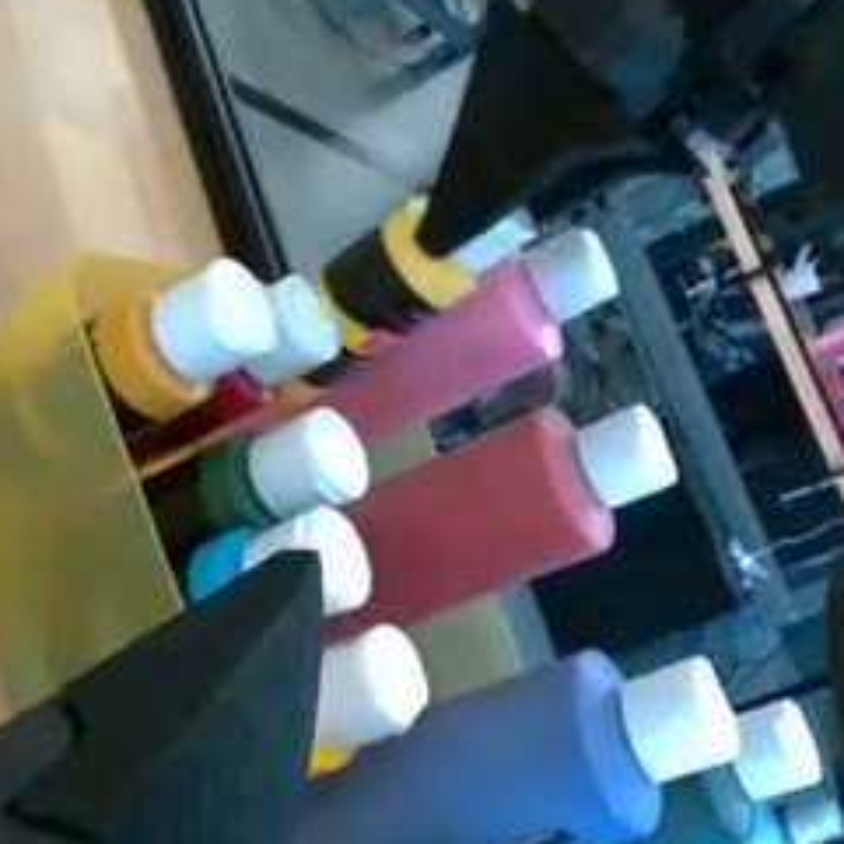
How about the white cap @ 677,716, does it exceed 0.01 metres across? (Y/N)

Y.

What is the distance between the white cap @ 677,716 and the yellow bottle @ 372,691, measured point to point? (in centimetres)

7.7 centimetres.

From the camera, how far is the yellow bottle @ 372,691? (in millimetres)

280 millimetres.

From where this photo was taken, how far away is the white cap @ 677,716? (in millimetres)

289 millimetres.

